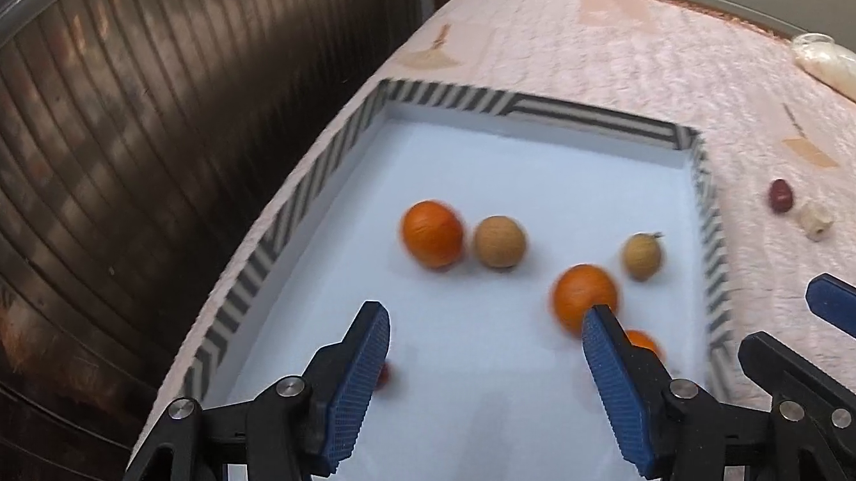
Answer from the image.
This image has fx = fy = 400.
On a mirror-reversed display of this view, which side of the tan round fruit near (501,242) would the dark red fruit near (782,199) show up on, right or left? Return JSON.
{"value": "left"}
Reading the picture like a line of English text, which of the tan round fruit near (501,242) or the dark red fruit near (782,199) would you reach last? Return JSON.
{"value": "the dark red fruit"}
